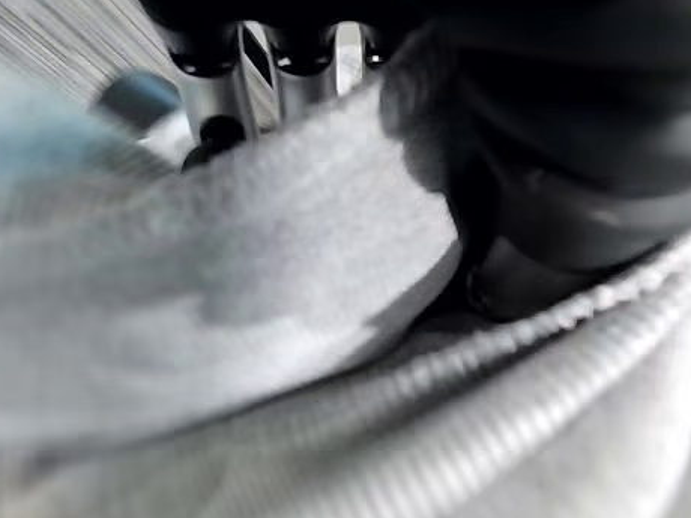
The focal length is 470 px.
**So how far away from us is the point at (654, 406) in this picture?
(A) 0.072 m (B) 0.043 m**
(A) 0.072 m

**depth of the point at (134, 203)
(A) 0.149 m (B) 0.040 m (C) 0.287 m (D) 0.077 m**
(D) 0.077 m

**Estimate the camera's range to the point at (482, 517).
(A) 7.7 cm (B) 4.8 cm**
(A) 7.7 cm

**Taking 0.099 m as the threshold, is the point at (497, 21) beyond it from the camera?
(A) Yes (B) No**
(B) No

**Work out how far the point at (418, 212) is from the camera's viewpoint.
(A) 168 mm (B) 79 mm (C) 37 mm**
(B) 79 mm

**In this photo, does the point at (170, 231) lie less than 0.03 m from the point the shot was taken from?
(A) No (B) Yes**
(A) No

